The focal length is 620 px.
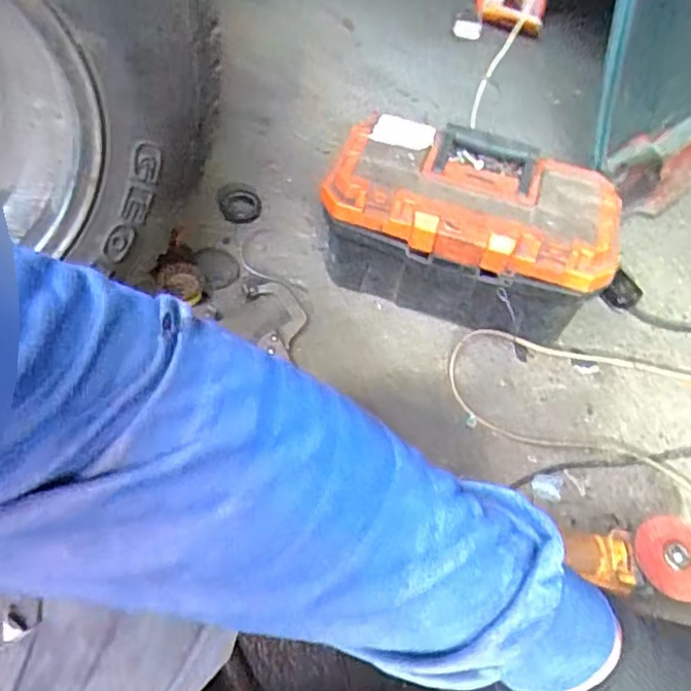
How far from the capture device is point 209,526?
222 mm

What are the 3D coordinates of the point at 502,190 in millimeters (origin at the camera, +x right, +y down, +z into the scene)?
(209, -206, 829)

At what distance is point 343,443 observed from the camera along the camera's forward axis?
23.9cm

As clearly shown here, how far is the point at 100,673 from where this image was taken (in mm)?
277

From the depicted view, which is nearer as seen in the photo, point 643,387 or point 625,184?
point 643,387

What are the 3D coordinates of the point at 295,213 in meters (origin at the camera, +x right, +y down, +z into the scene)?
(-0.086, -0.227, 1.070)

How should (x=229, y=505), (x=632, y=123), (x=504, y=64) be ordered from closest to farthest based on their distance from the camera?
(x=229, y=505), (x=632, y=123), (x=504, y=64)

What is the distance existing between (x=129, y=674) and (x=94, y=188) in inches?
21.57

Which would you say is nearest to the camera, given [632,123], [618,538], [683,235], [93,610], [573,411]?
[93,610]

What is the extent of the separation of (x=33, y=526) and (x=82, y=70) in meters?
0.497

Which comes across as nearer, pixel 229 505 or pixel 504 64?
pixel 229 505

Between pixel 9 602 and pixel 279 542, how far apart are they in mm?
123

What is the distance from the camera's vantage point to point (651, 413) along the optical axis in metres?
0.877

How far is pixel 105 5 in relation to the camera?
51.6 cm

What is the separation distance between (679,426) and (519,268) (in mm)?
329

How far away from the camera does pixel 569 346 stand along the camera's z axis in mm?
938

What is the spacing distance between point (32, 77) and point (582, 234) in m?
0.643

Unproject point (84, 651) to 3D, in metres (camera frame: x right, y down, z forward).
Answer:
(-0.114, 0.133, 0.272)

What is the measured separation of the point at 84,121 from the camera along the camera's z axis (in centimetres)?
60.0

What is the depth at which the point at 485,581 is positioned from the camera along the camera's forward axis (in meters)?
0.254

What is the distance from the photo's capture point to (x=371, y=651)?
26.8cm

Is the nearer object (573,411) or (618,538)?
(618,538)

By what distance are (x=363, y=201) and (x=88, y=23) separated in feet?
1.213
